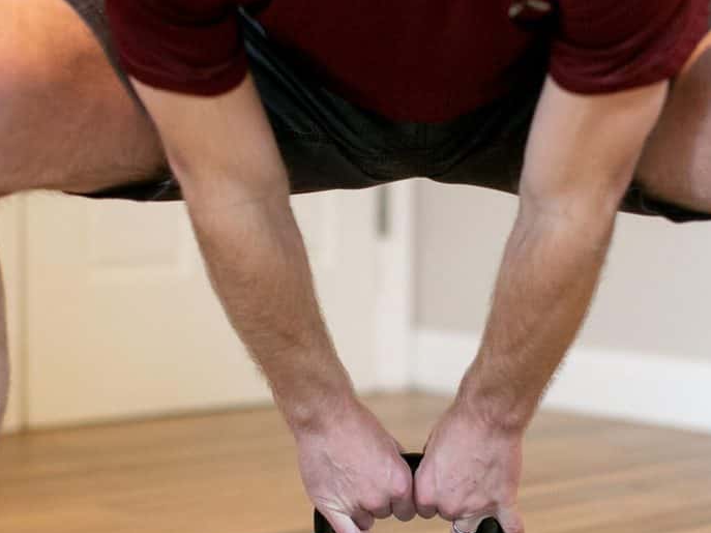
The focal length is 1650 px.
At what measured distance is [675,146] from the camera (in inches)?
51.9

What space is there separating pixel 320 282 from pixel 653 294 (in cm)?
75

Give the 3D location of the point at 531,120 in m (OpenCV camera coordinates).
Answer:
(0.14, -0.12, 1.34)

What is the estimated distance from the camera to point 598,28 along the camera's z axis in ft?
3.64

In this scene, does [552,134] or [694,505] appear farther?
[694,505]

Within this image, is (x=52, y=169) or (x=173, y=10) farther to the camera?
(x=52, y=169)

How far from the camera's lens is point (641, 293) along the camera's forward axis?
3.27 metres

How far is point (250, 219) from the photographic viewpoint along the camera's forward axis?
1276mm

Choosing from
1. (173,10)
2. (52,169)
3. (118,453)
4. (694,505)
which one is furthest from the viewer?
(118,453)

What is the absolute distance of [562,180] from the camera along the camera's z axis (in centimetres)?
121

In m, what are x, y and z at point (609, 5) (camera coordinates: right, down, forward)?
(0.17, -0.17, 1.09)

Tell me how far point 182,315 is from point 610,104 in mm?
2215

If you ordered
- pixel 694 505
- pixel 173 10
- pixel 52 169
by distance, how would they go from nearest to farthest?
pixel 173 10, pixel 52 169, pixel 694 505

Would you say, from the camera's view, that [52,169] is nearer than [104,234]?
Yes

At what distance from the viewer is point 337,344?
3.58 meters

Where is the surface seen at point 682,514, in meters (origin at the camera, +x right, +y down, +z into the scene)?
(0.47, 0.35, 2.33)

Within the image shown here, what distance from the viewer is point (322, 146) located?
1423 millimetres

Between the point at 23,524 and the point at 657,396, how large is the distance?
1.46m

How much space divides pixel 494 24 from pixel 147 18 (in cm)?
25

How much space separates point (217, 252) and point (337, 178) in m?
0.24

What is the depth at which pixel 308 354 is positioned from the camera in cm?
138

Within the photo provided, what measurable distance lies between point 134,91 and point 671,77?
17.5 inches

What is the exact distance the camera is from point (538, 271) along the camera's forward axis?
1.26 m
